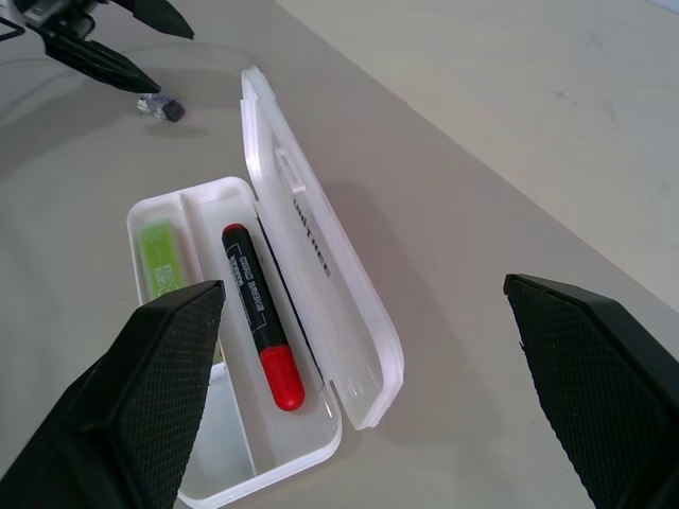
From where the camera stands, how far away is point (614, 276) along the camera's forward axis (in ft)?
0.93

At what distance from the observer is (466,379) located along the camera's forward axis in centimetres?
24.0

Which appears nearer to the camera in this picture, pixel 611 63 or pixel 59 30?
pixel 59 30

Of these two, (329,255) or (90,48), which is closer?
(329,255)

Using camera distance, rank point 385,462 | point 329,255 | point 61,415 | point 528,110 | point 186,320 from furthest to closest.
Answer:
1. point 528,110
2. point 385,462
3. point 329,255
4. point 186,320
5. point 61,415

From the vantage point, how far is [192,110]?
0.39 m

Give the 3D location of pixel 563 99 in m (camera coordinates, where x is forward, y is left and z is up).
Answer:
(0.403, -0.224, 0.151)

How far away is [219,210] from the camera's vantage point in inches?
11.76

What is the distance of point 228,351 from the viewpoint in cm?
24.0

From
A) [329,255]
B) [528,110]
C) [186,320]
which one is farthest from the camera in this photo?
[528,110]

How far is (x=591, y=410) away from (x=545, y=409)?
16 mm

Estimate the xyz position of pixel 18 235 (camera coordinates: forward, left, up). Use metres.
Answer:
(0.307, 0.235, 0.013)

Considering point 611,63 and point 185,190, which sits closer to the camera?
point 185,190

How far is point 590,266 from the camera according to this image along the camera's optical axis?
28.7cm

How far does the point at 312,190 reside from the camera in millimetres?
172

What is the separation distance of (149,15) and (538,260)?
364mm

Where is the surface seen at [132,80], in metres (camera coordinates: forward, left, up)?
(0.331, 0.161, 0.139)

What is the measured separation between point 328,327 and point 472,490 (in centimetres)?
10.9

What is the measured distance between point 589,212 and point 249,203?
0.26 metres

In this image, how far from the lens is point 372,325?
0.14 meters

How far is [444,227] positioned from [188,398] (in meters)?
0.25

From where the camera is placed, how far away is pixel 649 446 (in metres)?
0.06

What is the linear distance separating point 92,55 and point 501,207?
0.33 meters
